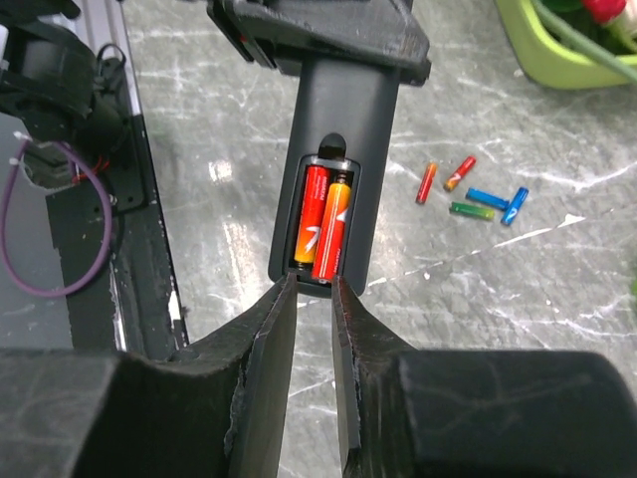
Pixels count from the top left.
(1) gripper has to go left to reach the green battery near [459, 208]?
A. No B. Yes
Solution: A
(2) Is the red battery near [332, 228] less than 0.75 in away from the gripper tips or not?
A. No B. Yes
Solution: A
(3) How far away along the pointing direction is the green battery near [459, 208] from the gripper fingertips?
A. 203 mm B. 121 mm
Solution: A
